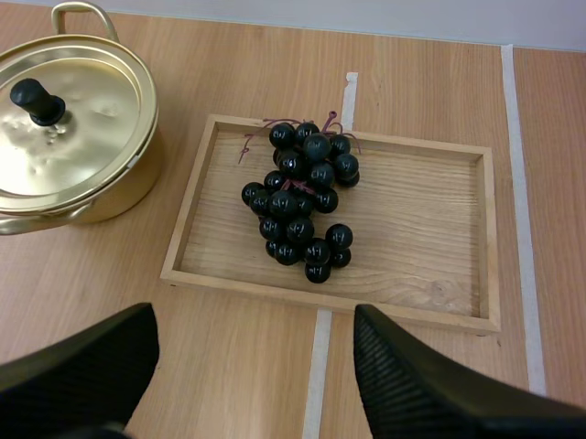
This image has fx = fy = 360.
Which is further off, the spot at (558, 192) or the pot at (83, 120)?
Answer:
spot at (558, 192)
i need the depth for the wooden tray at (331, 300)
In cm, please. Number only.
Answer:
27.0
How far away from the viewer does the spot at (353, 26) sit (cm)? Number only.
Answer:
38.9
